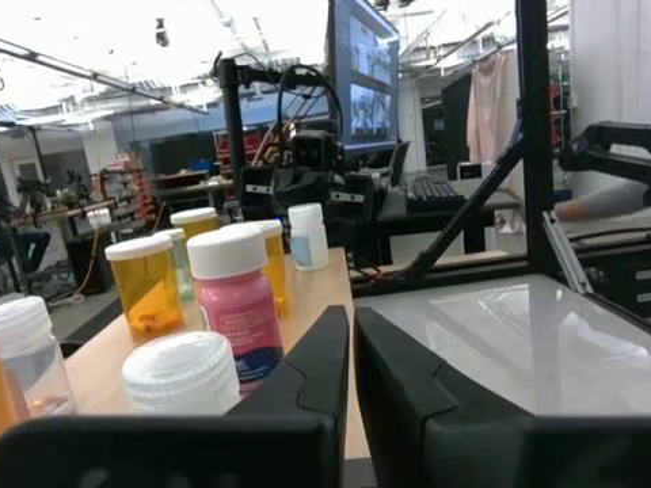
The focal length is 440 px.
Measured in 3D, the distance from the spot at (27, 270) to the spot at (446, 61) is 419 cm.
Of the spot at (159, 361) and the spot at (58, 34), the camera is closer to the spot at (159, 361).
The z-distance from the camera to the spot at (38, 185) is 379 cm.
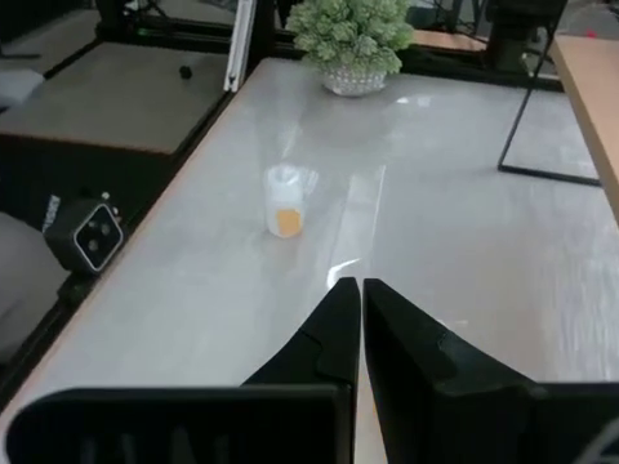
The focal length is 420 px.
Measured in 3D, the distance from the spot at (346, 88) to the spot at (589, 148) is 34 cm.
Of the spot at (182, 355) and the spot at (405, 169), the camera is closer to the spot at (182, 355).
The z-distance from the camera to the spot at (105, 237) is 35 cm.
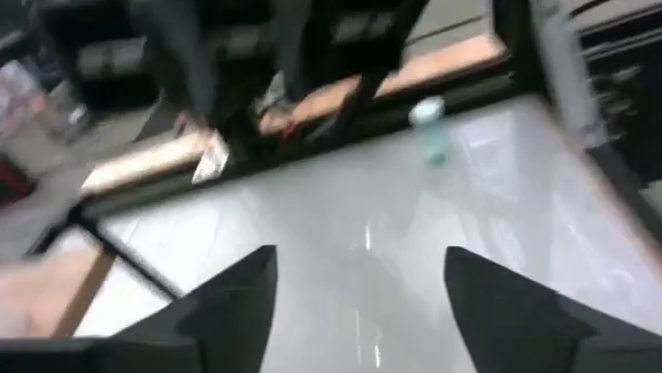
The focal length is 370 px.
Measured in 3D, the distance from the spot at (89, 217) to the spot at (348, 75) is 54 cm.
Of the spot at (320, 119) and the spot at (109, 53), the camera is closer to the spot at (109, 53).
The z-distance from the camera to the spot at (4, 243) is 253 cm.
